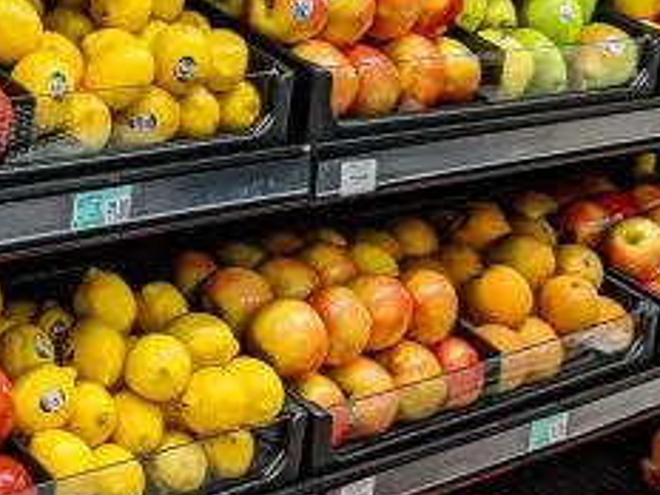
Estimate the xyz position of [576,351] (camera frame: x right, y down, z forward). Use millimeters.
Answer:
(389, 170, 2617)

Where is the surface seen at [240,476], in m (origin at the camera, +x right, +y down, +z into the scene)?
(-0.12, 0.30, 2.04)

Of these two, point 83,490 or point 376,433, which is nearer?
point 83,490

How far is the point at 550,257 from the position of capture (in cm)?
269

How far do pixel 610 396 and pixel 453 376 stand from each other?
1.38 feet

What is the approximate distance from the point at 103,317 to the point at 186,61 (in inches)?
15.1

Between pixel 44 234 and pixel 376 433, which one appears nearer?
pixel 44 234

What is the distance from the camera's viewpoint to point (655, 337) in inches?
109

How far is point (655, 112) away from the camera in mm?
2726

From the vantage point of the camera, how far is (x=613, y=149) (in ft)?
8.64

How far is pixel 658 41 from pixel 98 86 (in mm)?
1150

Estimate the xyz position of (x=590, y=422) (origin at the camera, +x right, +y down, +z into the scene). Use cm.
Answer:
(41, 29, 262)

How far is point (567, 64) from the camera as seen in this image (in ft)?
8.64

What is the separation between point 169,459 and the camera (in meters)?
1.92

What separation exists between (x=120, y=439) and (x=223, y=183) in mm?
349

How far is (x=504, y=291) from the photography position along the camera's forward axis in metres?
2.57

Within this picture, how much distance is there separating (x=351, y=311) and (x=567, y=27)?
71 cm

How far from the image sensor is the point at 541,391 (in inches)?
99.9

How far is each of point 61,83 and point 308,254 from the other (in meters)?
0.69

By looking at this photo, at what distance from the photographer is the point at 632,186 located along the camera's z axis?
312 cm
